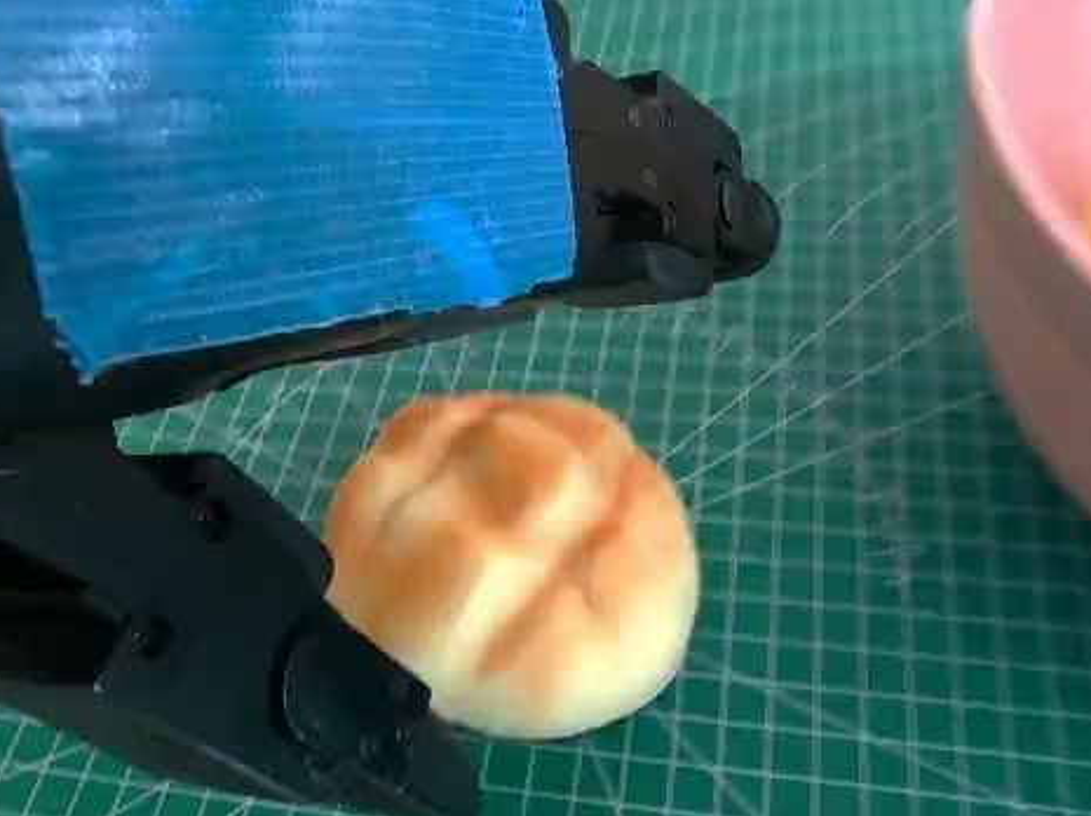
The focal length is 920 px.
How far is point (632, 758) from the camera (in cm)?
19.1
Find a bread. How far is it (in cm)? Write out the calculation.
Position in the image: (512, 545)
Endpoints: (388, 423), (653, 694)
Apparent size = sqrt((653 - 388)**2 + (694 - 423)**2) = 379 px
Real size ~ 7.2 cm
Depth = focal length * real size / apparent size = 920 * 7.2 / 379 = 17.5 cm
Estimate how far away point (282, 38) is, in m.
0.063
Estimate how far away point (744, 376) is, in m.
0.243
